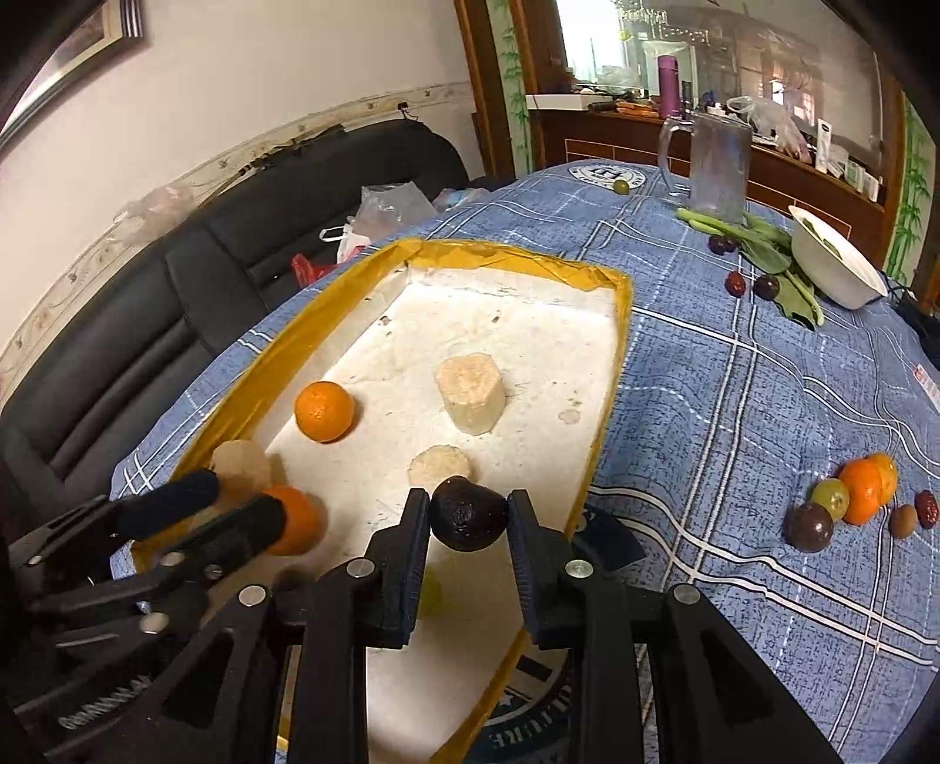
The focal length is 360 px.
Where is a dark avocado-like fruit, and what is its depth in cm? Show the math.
Location: (469, 513)
Edges: (451, 549), (481, 485)
Size in the image = √((481 - 451)² + (549 - 485)²) = 71 px
Real size ≈ 2.3 cm
Depth = focal length × real size / size in the image = 360 × 2.3 / 71 = 11.7 cm
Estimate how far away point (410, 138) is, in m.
0.964
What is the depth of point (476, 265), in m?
0.256
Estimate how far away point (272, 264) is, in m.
0.801
